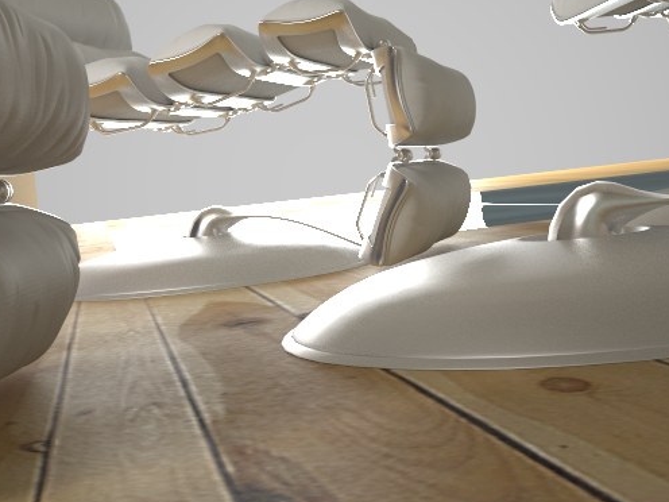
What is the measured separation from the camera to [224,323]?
4.11 ft

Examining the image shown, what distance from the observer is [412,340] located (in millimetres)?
872

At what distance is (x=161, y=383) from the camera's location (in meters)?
0.91

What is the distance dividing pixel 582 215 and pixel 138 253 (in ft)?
3.07

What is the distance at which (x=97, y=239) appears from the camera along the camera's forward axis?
4177 mm

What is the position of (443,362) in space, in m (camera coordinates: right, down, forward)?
(0.07, 0.08, 0.84)

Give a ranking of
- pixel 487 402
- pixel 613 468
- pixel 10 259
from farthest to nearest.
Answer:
pixel 10 259
pixel 487 402
pixel 613 468

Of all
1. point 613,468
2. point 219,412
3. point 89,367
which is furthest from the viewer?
point 89,367

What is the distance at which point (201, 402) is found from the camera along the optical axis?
81cm

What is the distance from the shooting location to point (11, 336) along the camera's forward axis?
82 centimetres

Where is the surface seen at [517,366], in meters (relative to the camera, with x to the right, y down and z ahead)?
(0.12, 0.08, 0.81)

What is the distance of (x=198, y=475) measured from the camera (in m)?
0.61

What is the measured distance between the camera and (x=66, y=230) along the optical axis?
1048 millimetres

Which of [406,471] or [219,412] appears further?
[219,412]

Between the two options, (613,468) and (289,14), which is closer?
(613,468)

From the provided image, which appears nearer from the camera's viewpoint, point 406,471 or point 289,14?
point 406,471

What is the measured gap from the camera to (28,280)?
2.79 feet

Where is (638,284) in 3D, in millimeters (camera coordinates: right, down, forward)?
(215, 23, 853)

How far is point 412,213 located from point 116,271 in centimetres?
45

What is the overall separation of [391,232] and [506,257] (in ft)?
1.96

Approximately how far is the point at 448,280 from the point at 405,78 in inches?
25.7

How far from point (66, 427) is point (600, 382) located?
335mm

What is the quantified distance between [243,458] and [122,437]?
0.38ft
